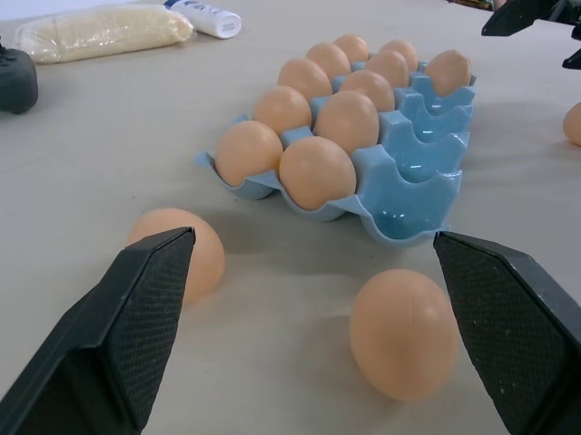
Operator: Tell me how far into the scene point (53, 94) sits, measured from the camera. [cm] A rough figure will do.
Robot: Around 33 cm.
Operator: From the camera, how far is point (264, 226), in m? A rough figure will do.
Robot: Around 0.21 m.
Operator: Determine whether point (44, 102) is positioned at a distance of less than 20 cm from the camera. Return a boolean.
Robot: False
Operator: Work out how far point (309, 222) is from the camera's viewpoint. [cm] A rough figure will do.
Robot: Looks like 21 cm.
